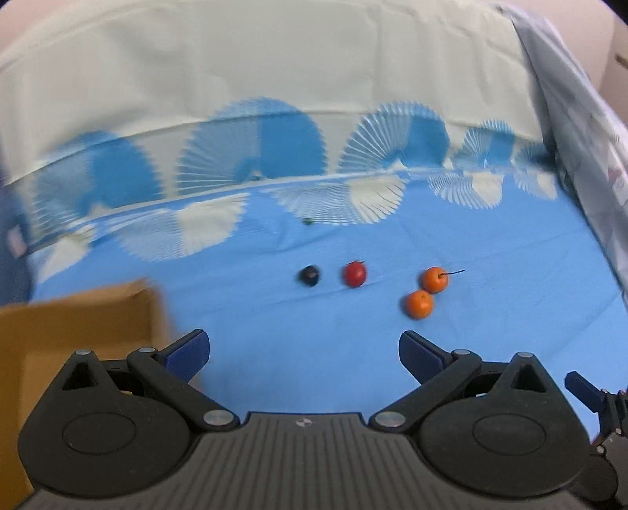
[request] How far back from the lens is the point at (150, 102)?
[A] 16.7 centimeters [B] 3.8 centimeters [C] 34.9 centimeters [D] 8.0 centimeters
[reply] C
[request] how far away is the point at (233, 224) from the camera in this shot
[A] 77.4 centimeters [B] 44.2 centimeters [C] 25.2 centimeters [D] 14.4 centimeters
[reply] B
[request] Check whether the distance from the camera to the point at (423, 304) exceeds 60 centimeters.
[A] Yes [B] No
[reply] B
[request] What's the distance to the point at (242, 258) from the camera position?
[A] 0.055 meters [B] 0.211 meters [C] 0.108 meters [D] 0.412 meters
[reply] D
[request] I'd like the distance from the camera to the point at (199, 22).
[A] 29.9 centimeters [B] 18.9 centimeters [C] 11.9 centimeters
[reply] A
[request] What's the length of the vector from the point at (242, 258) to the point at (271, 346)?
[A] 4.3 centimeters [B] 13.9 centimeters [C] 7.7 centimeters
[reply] B
